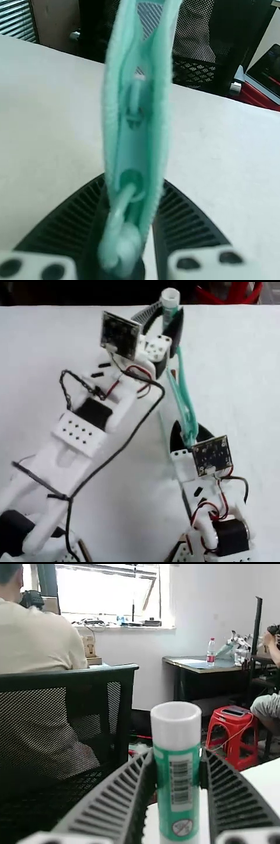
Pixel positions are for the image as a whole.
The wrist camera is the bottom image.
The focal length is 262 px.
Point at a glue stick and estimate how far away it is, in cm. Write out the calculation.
Location: (176, 768)
Edge pixels: (157, 772), (198, 772)
Size in the image = 198 - 157 = 41 px
Real size: about 1.8 cm
Distance = focal length * real size / size in the image = 262 * 1.8 / 41 = 11.5 cm
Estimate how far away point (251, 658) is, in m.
2.22
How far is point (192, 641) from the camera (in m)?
2.60
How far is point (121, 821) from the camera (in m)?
0.08
